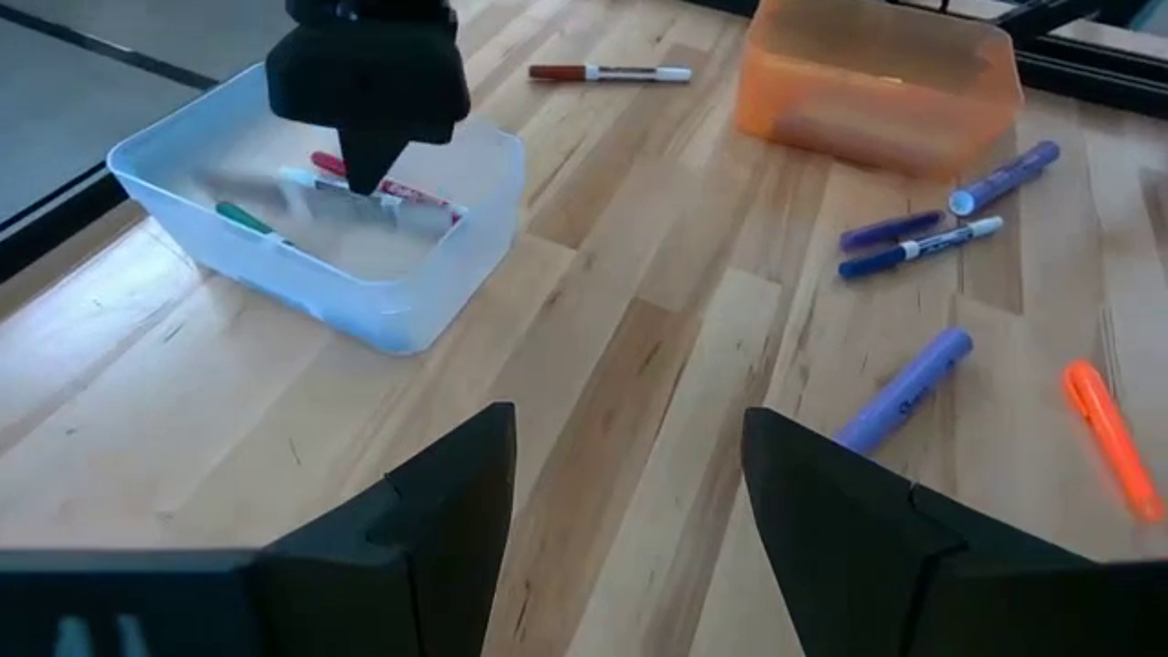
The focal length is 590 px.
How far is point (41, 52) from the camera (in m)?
2.153
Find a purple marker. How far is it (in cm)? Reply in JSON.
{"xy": [886, 411], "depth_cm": 29.1}
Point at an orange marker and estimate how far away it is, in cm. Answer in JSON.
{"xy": [1084, 384], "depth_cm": 31.6}
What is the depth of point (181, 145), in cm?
32.8
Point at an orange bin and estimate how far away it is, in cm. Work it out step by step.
Position in the image: (878, 84)
Edges: (744, 56), (1016, 113)
Size in pixels = sqrt((1016 - 744)^2 + (113 - 56)^2) = 278 px
Actual size ≈ 17.9 cm
Distance from the camera = focal length * actual size / size in pixels = 590 * 17.9 / 278 = 38.0 cm
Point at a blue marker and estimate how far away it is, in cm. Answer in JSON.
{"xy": [909, 249], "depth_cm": 37.3}
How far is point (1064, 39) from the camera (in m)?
0.549
